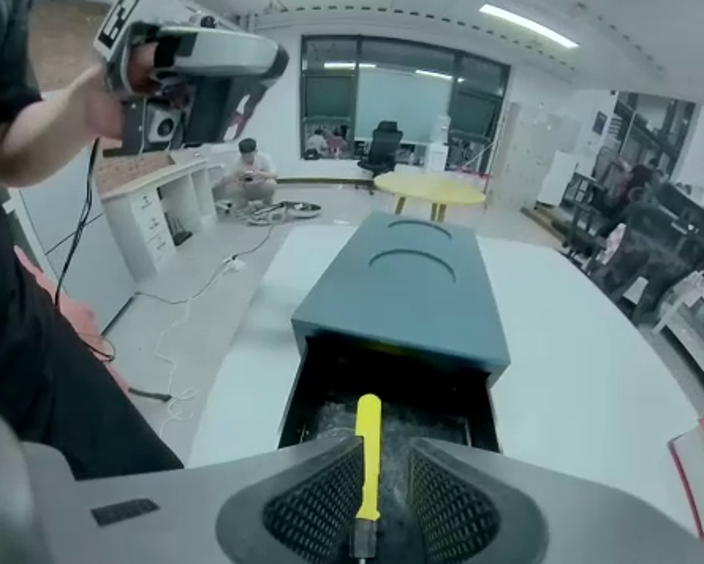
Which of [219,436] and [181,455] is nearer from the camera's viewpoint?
[219,436]

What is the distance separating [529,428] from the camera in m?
0.15

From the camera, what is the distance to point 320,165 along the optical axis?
4334 millimetres

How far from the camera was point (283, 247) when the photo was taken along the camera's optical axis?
41.7 cm

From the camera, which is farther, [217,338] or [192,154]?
[192,154]

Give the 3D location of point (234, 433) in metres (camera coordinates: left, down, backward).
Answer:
(0.101, 0.120, -0.167)

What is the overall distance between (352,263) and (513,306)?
245mm

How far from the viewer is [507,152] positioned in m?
3.47

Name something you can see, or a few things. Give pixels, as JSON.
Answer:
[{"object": "container", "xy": [405, 297]}, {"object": "screwdriver", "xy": [367, 447]}]

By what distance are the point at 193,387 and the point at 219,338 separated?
33.6 centimetres

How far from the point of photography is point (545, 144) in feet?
10.55

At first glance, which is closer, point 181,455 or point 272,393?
point 272,393

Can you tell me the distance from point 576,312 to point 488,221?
3.46 meters

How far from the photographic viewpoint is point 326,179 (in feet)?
14.35

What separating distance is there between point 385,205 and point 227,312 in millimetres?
2683

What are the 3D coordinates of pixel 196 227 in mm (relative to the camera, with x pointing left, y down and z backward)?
(1746, -650, -2545)

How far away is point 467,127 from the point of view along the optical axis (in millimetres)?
3900

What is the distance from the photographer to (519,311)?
0.936 feet
